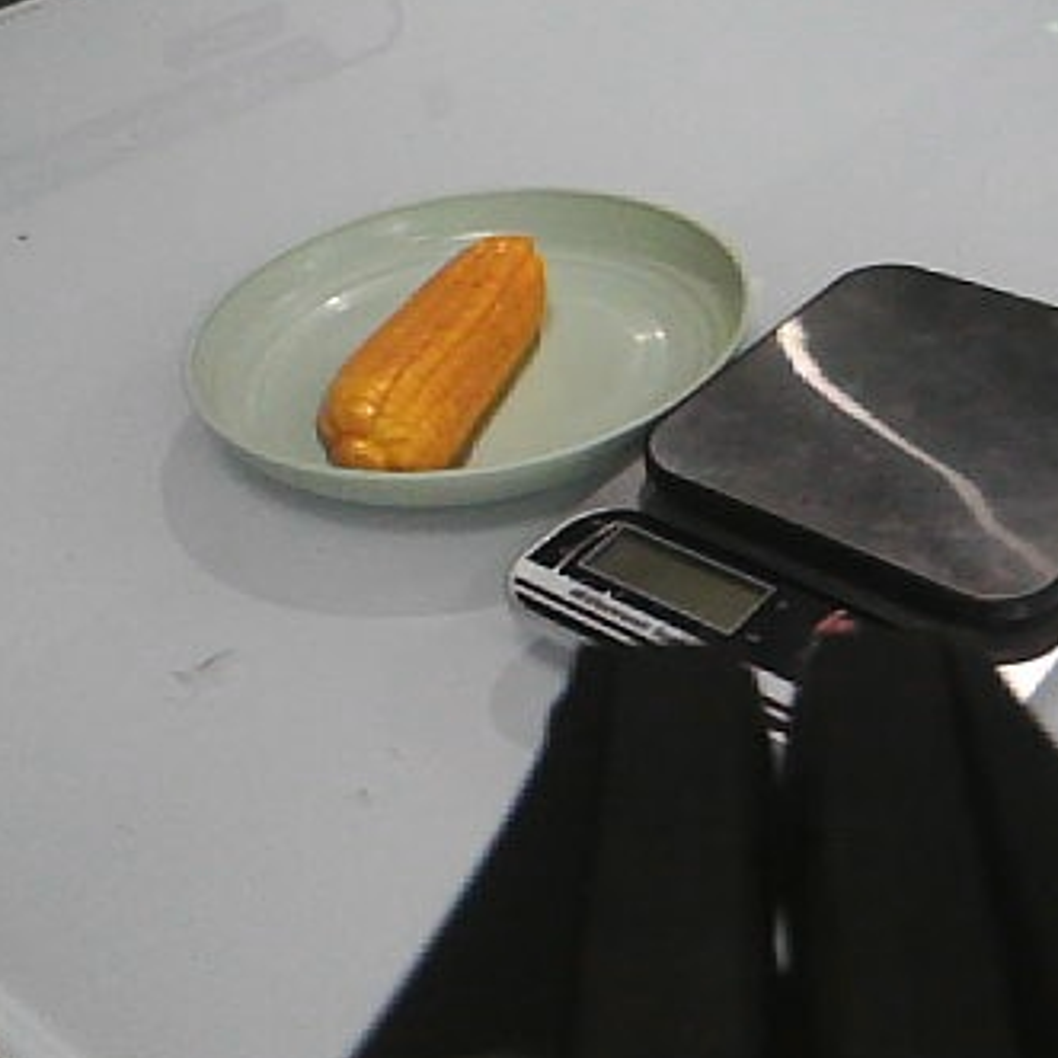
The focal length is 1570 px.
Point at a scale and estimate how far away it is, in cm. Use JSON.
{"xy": [938, 452], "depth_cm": 45.3}
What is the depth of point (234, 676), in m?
0.45
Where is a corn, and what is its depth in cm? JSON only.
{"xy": [413, 394], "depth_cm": 49.5}
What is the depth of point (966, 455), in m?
0.45
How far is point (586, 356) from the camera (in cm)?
57.1
